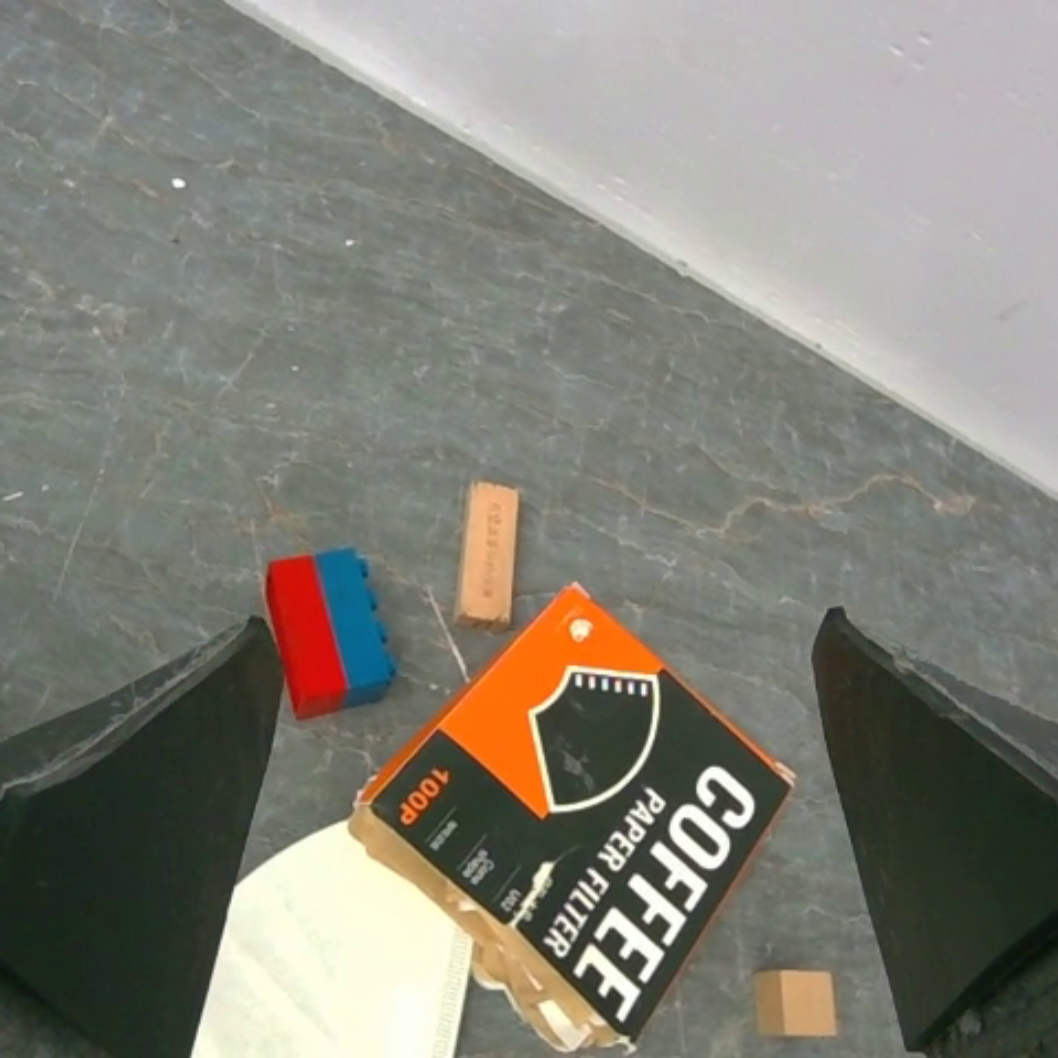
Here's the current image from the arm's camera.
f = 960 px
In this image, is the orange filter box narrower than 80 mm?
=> No
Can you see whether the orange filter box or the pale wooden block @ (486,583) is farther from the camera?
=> It's the pale wooden block.
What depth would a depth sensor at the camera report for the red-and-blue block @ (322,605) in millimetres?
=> Roughly 410 mm from the viewpoint.
